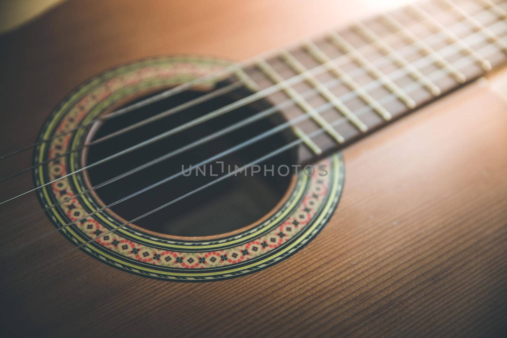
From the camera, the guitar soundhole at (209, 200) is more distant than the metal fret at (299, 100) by 2.9 centimeters.
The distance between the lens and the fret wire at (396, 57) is 19.9 centimeters.
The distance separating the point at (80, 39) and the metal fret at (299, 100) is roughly 9.9 centimeters.
